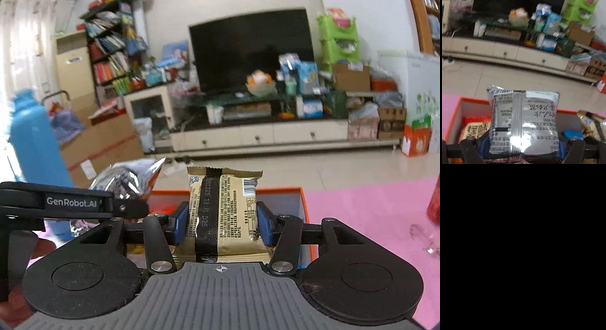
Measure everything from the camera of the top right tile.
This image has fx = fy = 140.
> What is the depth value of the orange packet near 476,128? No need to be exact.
I'd say 21 cm.
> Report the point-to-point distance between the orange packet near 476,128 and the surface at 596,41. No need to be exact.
About 169 cm apart.
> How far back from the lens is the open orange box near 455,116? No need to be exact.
19 cm, roughly.
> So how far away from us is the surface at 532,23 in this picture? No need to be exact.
The depth is 139 cm.
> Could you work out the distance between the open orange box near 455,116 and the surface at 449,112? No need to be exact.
I get 14 cm.
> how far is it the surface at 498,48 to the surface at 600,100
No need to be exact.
Somewhere around 123 cm.
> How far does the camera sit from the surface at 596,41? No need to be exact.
150 cm from the camera.
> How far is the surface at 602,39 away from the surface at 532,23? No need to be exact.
About 91 cm.
